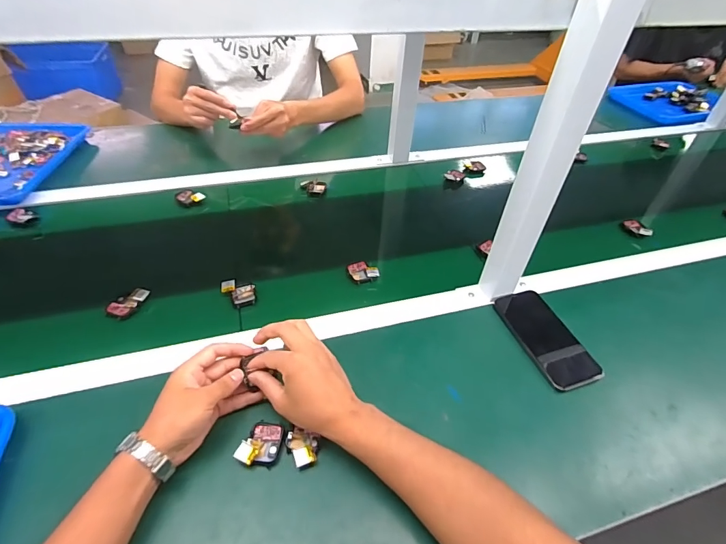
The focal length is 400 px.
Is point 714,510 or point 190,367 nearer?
point 190,367

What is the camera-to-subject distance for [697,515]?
0.851 metres

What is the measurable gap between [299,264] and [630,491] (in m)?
1.087

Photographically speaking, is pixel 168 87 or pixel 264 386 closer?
pixel 264 386

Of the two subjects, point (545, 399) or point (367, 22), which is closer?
point (367, 22)

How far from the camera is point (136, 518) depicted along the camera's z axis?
359mm

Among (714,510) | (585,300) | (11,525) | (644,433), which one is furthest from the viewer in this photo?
(714,510)

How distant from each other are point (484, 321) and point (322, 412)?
287 mm

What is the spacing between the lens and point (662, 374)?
20.55 inches

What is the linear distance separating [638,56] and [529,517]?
1724 mm

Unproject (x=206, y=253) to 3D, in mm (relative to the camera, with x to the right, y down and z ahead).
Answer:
(-455, -52, 1155)

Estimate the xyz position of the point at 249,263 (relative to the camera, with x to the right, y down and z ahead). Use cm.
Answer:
(-34.9, -2.6, 122.2)

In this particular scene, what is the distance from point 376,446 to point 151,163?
82.3 cm

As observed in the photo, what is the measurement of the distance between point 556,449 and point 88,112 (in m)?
2.378

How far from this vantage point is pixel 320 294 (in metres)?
0.616

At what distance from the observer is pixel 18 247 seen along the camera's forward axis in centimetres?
111.3

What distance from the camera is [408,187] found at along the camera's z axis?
0.907 m

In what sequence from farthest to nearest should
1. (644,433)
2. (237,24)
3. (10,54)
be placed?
(10,54) → (644,433) → (237,24)

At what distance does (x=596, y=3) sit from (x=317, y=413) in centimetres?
45.9

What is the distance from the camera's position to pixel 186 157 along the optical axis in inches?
36.34

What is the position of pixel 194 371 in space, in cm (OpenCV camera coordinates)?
(-18.1, 10.7, 42.6)

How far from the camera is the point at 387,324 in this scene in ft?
1.815

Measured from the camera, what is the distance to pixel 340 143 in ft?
3.238
